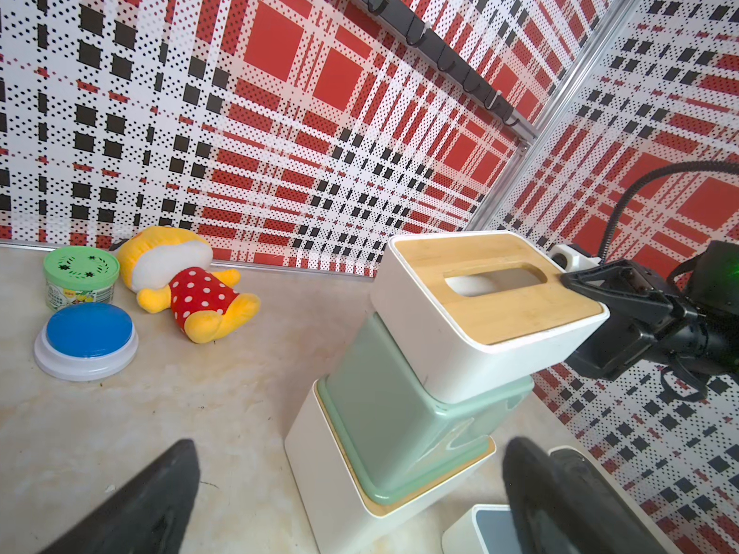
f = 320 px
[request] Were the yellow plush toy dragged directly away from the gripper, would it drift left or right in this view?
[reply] Left
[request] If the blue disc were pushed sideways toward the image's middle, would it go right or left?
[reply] Right
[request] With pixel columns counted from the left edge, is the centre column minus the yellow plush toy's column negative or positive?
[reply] Positive
